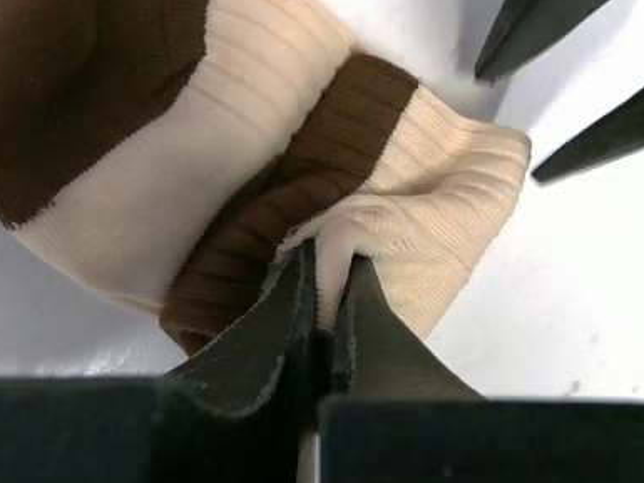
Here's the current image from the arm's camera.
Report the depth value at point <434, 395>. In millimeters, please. roughly 75 millimetres
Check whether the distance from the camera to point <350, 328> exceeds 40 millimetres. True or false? true
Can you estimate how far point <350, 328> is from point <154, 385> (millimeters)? roughly 62 millimetres
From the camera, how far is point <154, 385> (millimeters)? roughly 36 millimetres
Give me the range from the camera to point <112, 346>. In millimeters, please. roughly 157 millimetres
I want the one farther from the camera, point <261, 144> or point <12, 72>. point <261, 144>
